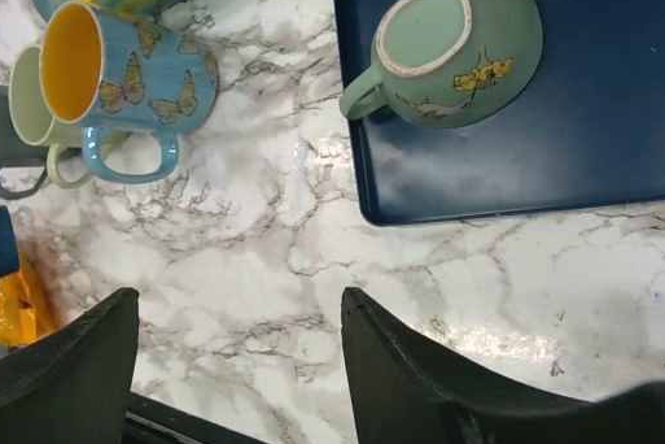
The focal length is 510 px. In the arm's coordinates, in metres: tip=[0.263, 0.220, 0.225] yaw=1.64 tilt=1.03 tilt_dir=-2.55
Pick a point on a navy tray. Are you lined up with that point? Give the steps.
Navy tray: pixel (583, 139)
Where the gripper would land if it went straight down: (468, 254)
Error right in the picture: about 0.061 m
Error up in the picture: about 0.064 m
Picture right, in the arm's axes = (cos(yaw), sin(yaw)) = (cos(1.64), sin(1.64)) = (-0.069, 0.998)
Picture up, in the arm's axes = (-sin(yaw), cos(yaw)) = (-0.998, -0.069)
Move = error right * picture right + error up * picture up = 0.061 * (-0.069, 0.998) + 0.064 * (-0.998, -0.069) = (-0.068, 0.056) m
New position = tip + move = (0.263, 0.220) + (-0.068, 0.056) = (0.195, 0.276) m
Distance to move = sqrt((-0.068)^2 + 0.056^2) = 0.088 m
Lined up (within 0.02 m)? 0.088 >= 0.02, so no
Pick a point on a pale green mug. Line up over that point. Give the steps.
Pale green mug: pixel (27, 114)
Where the gripper would land if it went straight down: (468, 254)
Error right in the picture: about -0.379 m
Error up in the picture: about 0.124 m
Picture right, in the arm's axes = (cos(yaw), sin(yaw)) = (cos(1.64), sin(1.64)) = (-0.069, 0.998)
Picture up, in the arm's axes = (-sin(yaw), cos(yaw)) = (-0.998, -0.069)
Move = error right * picture right + error up * picture up = -0.379 * (-0.069, 0.998) + 0.124 * (-0.998, -0.069) = (-0.098, -0.387) m
New position = tip + move = (0.263, 0.220) + (-0.098, -0.387) = (0.165, -0.167) m
Distance to move = sqrt((-0.098)^2 + (-0.387)^2) = 0.399 m
Lined up already (within 0.02 m)? 0.399 >= 0.02, so no
